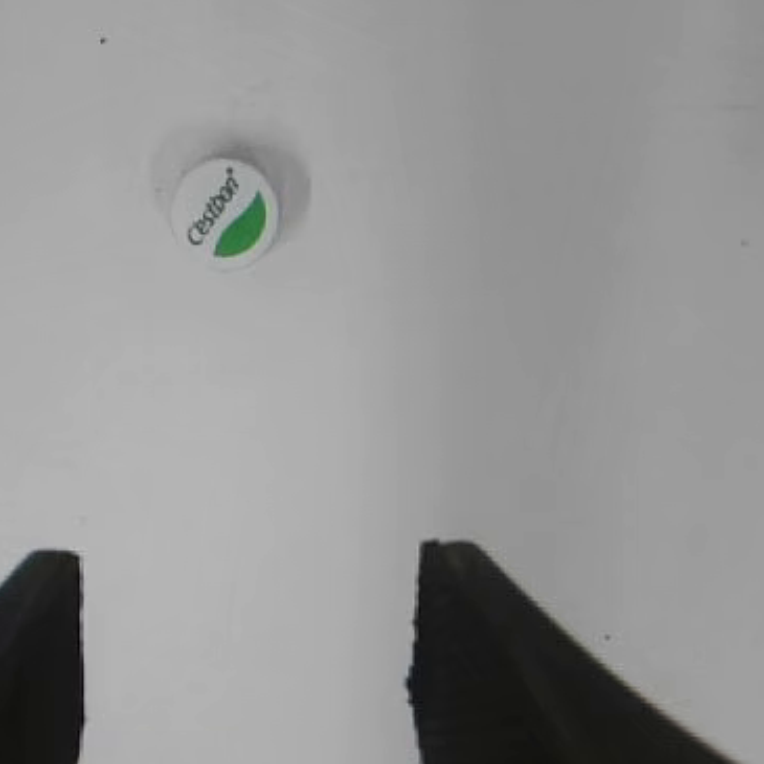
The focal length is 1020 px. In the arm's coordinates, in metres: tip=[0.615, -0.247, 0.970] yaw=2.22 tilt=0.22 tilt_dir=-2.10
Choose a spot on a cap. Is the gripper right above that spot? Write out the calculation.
Cap: pixel (227, 214)
Spot straight below the gripper: (291, 355)
Error right in the picture ≈ -0.018 m
Error up in the picture ≈ 0.041 m
Picture right, in the arm's axes = (cos(yaw), sin(yaw)) = (cos(2.22), sin(2.22)) = (-0.605, 0.797)
Picture up, in the arm's axes = (-sin(yaw), cos(yaw)) = (-0.797, -0.605)
Move = error right × picture right + error up × picture up = -0.018 × (-0.605, 0.797) + 0.041 × (-0.797, -0.605) = (-0.022, -0.039) m
Goal = tip + move = (0.615, -0.247) + (-0.022, -0.039) = (0.593, -0.286) m
Length of the move = √((-0.022)² + (-0.039)²) = 0.045 m
Lined up (within 0.02 m)? 0.045 ≥ 0.02, so no
